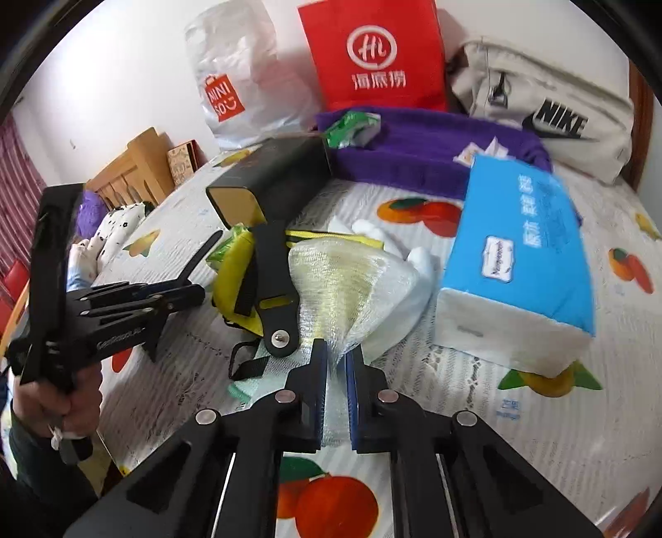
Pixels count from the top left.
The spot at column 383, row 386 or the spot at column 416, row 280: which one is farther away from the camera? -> The spot at column 416, row 280, by depth.
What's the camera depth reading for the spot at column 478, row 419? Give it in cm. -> That's 6.2 centimetres.
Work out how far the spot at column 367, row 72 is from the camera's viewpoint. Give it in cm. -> Close to 32.7 centimetres.
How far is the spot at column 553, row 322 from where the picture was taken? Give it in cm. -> Approximately 8.0 centimetres.
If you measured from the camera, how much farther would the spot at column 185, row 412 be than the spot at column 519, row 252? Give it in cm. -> Looks like 3.7 centimetres.
